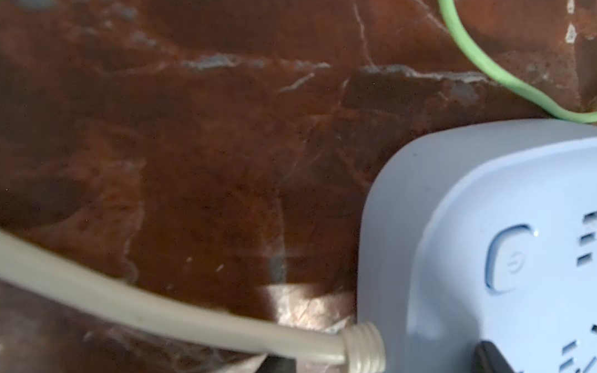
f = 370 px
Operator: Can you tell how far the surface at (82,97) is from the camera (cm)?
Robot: 8.0 cm
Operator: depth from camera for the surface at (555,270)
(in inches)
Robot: 3.6 in
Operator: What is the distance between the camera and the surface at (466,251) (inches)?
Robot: 3.2 in
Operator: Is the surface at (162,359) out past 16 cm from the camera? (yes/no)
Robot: no
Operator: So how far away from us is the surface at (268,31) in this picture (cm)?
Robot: 8.4 cm
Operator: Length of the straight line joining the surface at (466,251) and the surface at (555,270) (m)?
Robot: 0.036 m
